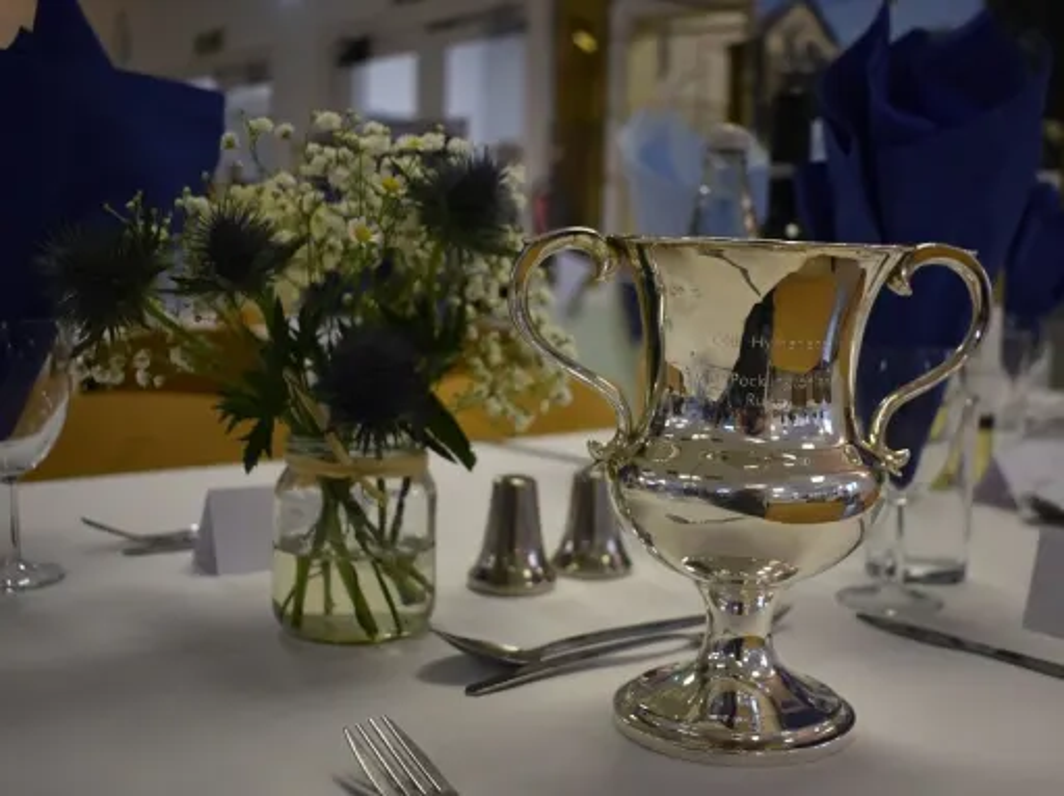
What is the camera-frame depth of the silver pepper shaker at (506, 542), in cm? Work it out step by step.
Edges: (511, 473), (511, 596)
True size across the view ~ 7.7 cm
Size in the image = 596 - 473 = 123 px
Focal length ~ 1270 px
Depth = focal length * true size / size in the image = 1270 * 7.7 / 123 = 79.5 cm
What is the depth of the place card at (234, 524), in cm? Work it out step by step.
Edges: (233, 487), (233, 574)
True size across the view ~ 5.5 cm
Size in the image = 574 - 487 = 87 px
Depth = focal length * true size / size in the image = 1270 * 5.5 / 87 = 80.3 cm
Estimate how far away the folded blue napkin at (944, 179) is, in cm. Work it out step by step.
Edges: (853, 45), (908, 482)
True size across the view ~ 29.5 cm
Size in the image = sqrt((908 - 853)**2 + (482 - 45)**2) = 440 px
Depth = focal length * true size / size in the image = 1270 * 29.5 / 440 = 85.1 cm
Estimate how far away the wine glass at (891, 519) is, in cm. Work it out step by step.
Edges: (898, 348), (889, 615)
True size across the view ~ 17.5 cm
Size in the image = sqrt((898 - 889)**2 + (615 - 348)**2) = 267 px
Depth = focal length * true size / size in the image = 1270 * 17.5 / 267 = 83.2 cm
